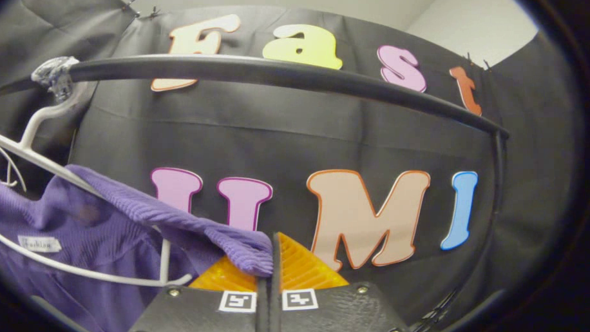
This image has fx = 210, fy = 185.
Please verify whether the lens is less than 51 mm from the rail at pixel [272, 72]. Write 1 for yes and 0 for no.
0
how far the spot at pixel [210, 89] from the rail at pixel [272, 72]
about 449 mm
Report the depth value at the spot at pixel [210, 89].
about 463 mm
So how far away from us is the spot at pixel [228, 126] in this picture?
about 445 mm
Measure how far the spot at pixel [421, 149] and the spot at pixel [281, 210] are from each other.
about 410 mm
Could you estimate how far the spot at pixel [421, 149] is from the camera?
about 488 mm
